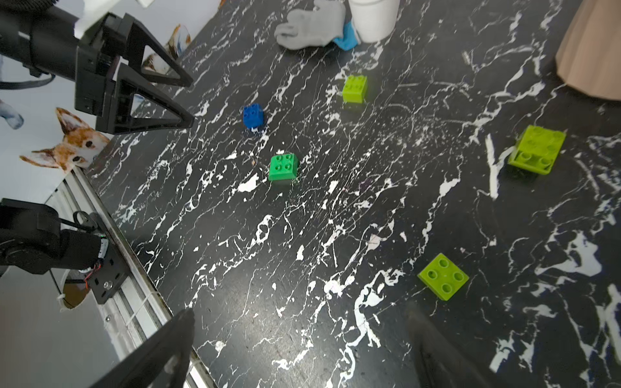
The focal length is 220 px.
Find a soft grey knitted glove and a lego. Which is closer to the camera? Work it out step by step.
Soft grey knitted glove: at (312, 28), depth ~ 42.1 cm
Lego: at (283, 167), depth ~ 34.2 cm
Comparison: 34.2 < 42.1
Closer to the camera: lego
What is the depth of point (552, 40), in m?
0.288
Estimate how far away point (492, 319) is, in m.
0.214
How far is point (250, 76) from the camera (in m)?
0.481
